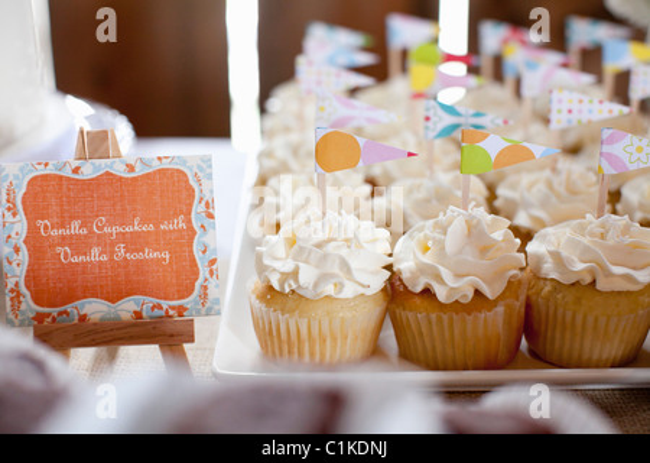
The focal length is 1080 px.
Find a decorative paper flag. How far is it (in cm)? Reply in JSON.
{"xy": [496, 152], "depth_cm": 53.6}
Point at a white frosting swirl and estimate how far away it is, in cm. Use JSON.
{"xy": [325, 256], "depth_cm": 52.8}
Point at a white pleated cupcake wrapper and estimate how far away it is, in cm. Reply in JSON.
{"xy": [317, 334], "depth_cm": 53.6}
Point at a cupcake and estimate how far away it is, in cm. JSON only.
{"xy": [458, 292], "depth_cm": 52.5}
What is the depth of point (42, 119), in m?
0.65
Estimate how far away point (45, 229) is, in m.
0.50
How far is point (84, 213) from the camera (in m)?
0.50
